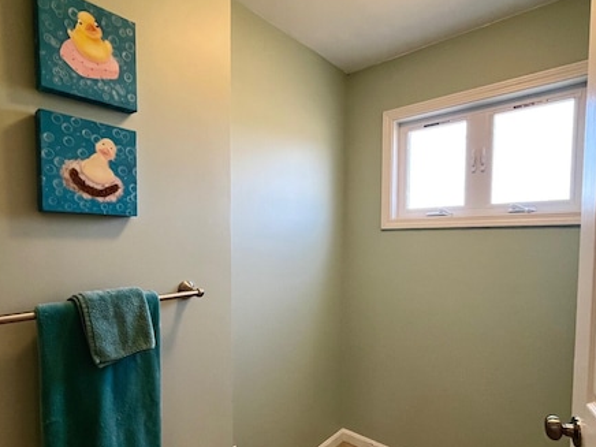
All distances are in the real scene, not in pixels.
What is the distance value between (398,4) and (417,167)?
839mm

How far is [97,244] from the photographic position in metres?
0.85

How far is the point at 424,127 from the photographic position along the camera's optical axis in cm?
213

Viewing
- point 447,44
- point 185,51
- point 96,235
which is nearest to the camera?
point 96,235

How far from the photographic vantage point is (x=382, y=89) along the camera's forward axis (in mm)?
2190

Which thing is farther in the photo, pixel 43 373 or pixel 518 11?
pixel 518 11

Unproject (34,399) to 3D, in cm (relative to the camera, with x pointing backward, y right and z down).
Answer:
(-71, -61, 41)

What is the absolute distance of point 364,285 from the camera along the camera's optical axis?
7.18ft

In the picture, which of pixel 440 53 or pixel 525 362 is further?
pixel 440 53

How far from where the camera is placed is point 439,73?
200 cm

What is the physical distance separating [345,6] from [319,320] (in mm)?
1639

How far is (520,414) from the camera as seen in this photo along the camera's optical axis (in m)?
1.67

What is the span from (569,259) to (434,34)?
4.22ft

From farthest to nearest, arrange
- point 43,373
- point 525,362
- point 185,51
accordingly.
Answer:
1. point 525,362
2. point 185,51
3. point 43,373

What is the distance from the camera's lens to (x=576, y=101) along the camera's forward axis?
1.70 m

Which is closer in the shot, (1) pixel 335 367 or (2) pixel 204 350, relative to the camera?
(2) pixel 204 350

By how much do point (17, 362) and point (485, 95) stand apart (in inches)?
85.1

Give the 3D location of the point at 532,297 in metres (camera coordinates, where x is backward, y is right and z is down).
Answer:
(-1.68, 1.11, 0.36)

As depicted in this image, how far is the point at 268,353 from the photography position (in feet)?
5.69

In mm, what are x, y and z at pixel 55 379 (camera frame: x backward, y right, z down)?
(-682, -536, 344)

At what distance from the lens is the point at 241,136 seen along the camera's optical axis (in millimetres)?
1638

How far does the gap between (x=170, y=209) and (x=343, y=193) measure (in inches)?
57.1

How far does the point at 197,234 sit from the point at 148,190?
209 millimetres
